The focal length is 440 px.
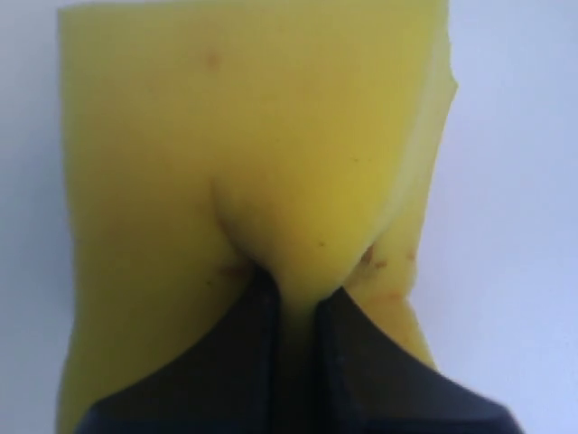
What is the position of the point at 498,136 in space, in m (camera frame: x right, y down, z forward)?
(0.083, -0.025, 0.177)

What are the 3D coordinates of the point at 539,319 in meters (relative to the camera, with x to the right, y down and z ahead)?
(0.094, 0.045, 0.167)

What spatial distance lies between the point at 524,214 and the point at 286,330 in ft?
0.38

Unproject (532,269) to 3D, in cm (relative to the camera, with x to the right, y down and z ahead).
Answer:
(9.3, 2.7, 17.0)

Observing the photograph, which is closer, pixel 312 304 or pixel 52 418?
pixel 312 304

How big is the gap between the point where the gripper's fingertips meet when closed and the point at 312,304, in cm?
1.9

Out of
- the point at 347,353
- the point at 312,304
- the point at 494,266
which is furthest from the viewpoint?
the point at 494,266

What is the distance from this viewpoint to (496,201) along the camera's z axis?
0.573 ft

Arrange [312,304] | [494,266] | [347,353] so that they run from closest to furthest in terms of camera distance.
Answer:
[347,353]
[312,304]
[494,266]

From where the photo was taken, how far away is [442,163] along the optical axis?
0.18m

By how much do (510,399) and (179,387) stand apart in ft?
0.48

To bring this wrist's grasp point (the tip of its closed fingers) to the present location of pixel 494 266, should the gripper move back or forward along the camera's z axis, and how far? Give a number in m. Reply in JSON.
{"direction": "forward", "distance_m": 0.052}

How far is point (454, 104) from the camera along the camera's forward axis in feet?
0.59

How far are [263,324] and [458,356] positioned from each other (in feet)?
0.36

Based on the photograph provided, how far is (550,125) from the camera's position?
17.6cm

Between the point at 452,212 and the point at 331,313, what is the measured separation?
0.10 meters

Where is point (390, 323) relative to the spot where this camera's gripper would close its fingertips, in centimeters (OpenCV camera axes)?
(3.6, 1.2, 4.4)

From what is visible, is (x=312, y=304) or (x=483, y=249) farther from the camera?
(x=483, y=249)

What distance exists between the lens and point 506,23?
18.3 cm

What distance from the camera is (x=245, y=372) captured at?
0.07m

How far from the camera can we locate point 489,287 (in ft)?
0.56

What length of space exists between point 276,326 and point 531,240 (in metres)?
0.12

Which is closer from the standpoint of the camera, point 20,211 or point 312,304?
point 312,304

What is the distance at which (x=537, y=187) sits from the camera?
0.17 m

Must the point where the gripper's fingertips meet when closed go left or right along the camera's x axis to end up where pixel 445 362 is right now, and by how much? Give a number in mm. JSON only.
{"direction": "right", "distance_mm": 58}

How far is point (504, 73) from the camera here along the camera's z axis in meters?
0.18

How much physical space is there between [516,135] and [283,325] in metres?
0.13
